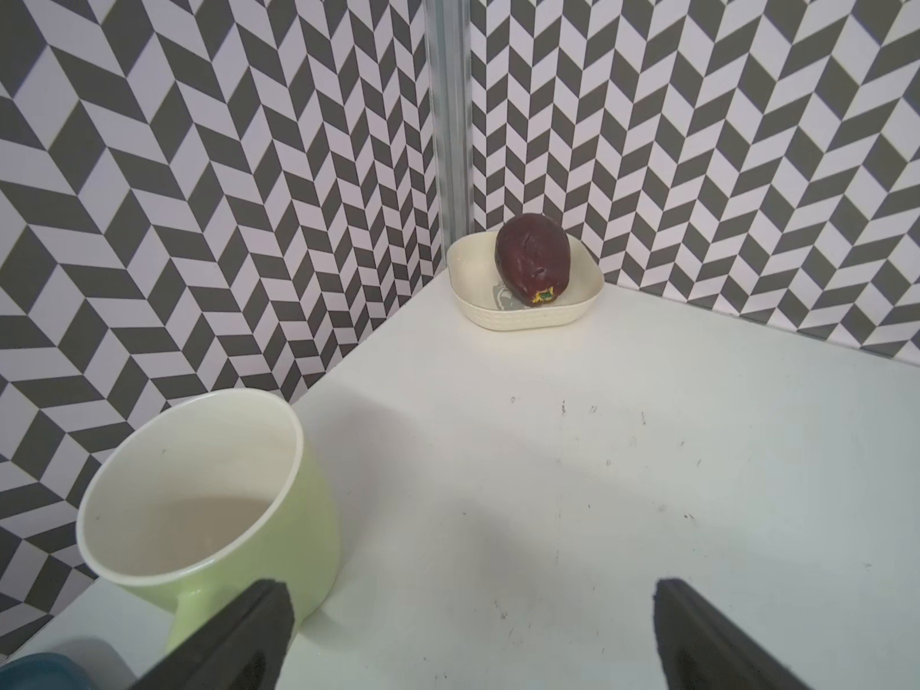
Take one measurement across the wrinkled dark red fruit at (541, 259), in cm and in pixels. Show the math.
Actual size ≈ 7.6 cm
Opposite edges: (495, 259), (570, 259)
Apparent size = 570 - 495 = 75 px
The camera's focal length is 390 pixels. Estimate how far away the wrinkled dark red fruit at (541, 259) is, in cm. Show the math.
Distance = focal length × actual size / apparent size = 390 × 7.6 / 75 = 39.5 cm
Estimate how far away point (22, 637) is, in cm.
29.1
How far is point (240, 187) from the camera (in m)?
0.313
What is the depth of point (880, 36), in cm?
26.8
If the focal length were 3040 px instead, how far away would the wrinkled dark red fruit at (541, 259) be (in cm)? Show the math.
Distance = focal length × actual size / apparent size = 3040 × 7.6 / 75 = 308.1 cm
